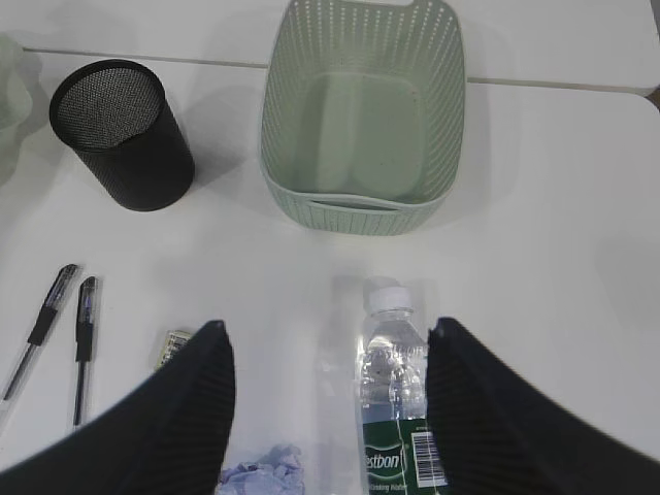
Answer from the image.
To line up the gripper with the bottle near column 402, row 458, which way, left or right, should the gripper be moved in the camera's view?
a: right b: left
a: right
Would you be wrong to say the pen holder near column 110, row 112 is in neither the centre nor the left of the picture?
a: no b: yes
b: yes
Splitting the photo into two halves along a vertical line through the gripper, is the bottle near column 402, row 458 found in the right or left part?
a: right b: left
a: right
